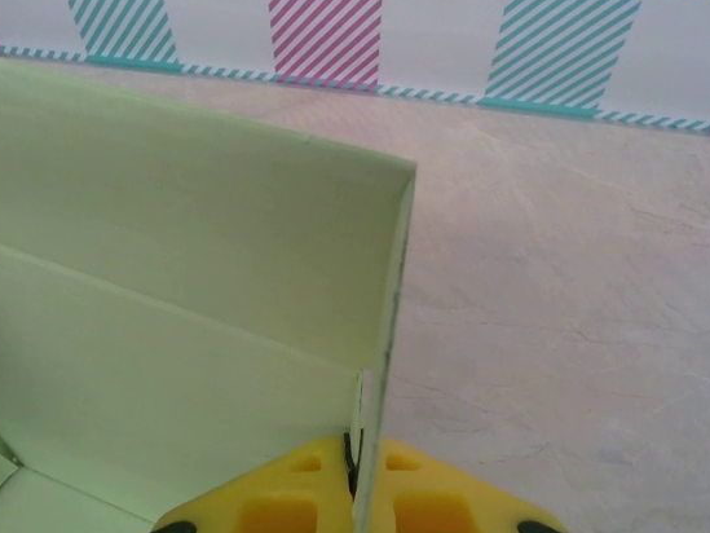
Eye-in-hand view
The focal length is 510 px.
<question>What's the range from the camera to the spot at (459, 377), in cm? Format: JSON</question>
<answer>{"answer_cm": 23.7}</answer>
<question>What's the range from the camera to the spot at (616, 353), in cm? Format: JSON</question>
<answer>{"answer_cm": 24.7}</answer>
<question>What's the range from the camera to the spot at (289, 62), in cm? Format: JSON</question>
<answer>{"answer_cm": 42.2}</answer>
